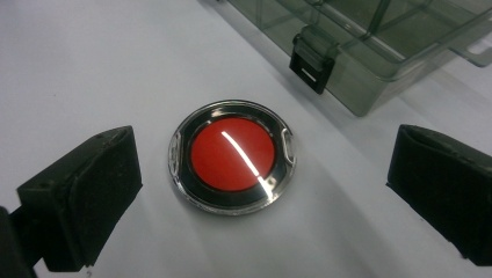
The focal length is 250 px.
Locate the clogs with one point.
The camera can't see the clogs from here.
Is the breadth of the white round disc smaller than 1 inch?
The camera can't see the white round disc from here.
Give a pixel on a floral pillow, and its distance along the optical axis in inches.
I don't see a floral pillow.
